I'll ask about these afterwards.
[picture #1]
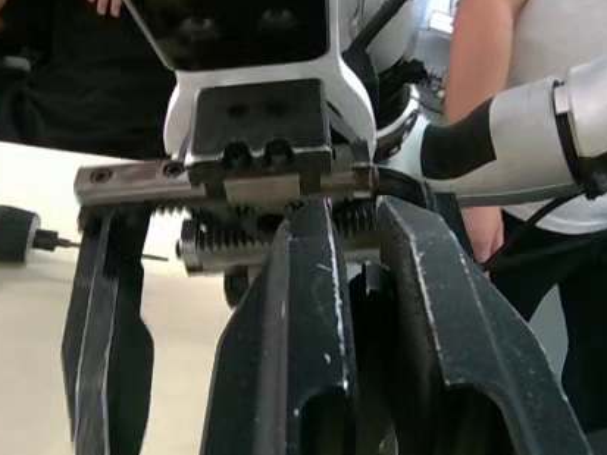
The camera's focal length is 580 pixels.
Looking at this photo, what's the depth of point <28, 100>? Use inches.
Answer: 38.8
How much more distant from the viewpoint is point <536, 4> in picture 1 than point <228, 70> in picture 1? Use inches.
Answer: 22.5
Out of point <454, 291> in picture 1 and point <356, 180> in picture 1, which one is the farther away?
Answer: point <356, 180> in picture 1
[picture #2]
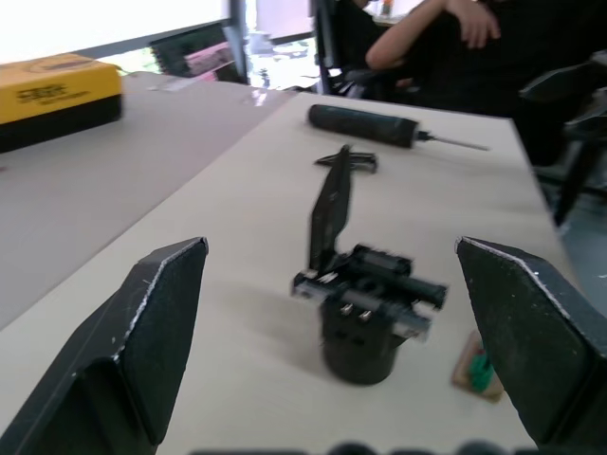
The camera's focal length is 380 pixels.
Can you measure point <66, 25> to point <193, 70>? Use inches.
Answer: 11.4
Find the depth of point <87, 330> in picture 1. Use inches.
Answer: 4.9
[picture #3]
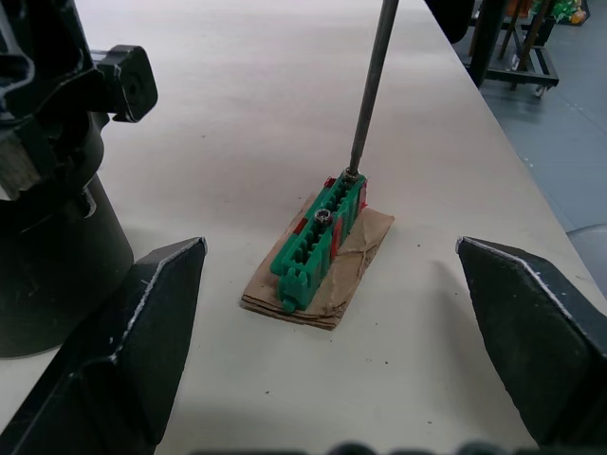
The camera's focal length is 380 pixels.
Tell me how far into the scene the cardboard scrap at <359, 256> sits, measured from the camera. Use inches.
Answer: 4.4
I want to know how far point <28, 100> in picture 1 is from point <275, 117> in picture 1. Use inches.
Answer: 38.7
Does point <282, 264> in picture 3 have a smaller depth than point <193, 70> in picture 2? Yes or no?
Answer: Yes
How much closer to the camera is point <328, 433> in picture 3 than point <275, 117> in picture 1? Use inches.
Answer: 2.5
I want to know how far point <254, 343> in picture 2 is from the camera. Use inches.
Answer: 9.7
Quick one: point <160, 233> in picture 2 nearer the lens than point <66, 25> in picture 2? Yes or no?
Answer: Yes
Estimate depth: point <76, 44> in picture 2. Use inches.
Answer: 34.7
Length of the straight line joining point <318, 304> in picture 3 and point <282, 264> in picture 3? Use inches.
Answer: 0.6
